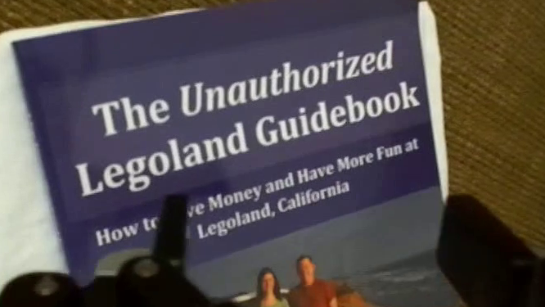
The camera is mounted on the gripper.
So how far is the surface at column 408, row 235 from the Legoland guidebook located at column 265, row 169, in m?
Best guess: 0.072 m.
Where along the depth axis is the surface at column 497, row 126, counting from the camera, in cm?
Estimated at 30.0 cm.
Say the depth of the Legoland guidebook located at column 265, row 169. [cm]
Around 21.9 cm.
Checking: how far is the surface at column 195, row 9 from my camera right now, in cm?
About 22.0 cm.
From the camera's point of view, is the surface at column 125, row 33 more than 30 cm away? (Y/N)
N.
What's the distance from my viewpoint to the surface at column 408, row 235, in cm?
The surface at column 408, row 235 sits about 25.3 cm away.
